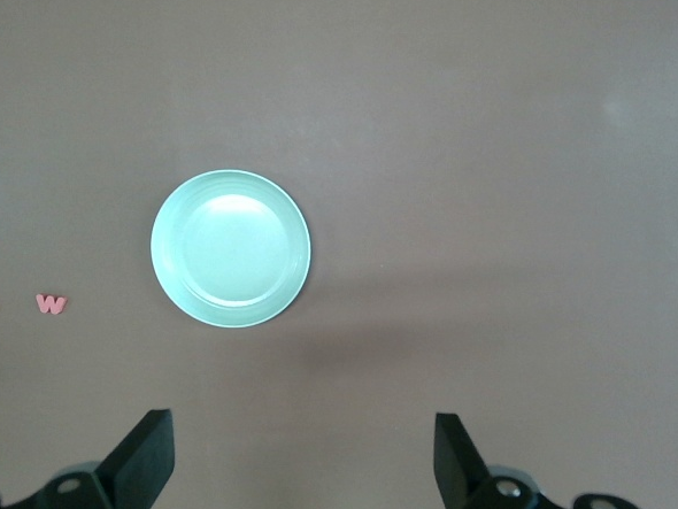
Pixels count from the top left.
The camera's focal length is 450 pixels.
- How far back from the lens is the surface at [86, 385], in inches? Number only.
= 23.6
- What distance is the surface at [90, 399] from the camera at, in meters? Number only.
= 0.601
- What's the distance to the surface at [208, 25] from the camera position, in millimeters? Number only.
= 545
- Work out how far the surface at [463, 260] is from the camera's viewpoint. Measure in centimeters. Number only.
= 58.2
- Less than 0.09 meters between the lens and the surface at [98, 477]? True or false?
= False.
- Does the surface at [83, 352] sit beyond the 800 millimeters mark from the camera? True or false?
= False.
